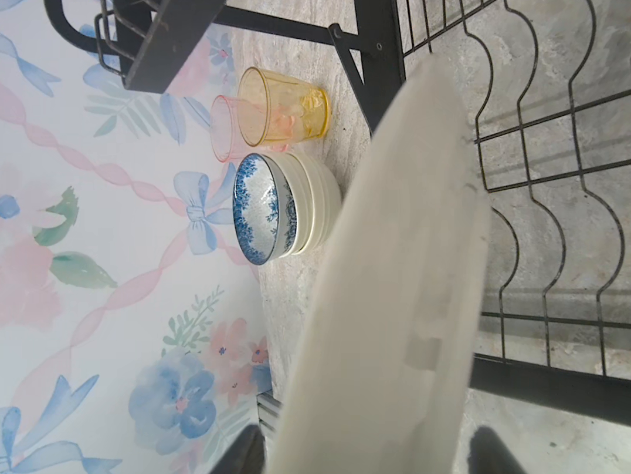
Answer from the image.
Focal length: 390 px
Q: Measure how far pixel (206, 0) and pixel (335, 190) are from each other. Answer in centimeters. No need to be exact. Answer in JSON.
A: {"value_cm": 32}
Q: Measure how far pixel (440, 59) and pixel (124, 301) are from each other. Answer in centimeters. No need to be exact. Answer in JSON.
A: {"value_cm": 58}
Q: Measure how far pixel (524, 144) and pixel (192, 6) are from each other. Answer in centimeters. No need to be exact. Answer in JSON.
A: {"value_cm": 24}
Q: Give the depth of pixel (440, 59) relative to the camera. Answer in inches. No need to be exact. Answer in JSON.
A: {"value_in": 13}
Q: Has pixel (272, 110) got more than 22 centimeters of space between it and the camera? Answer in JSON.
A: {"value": true}
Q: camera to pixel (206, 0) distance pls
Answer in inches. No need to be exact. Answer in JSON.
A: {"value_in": 6}
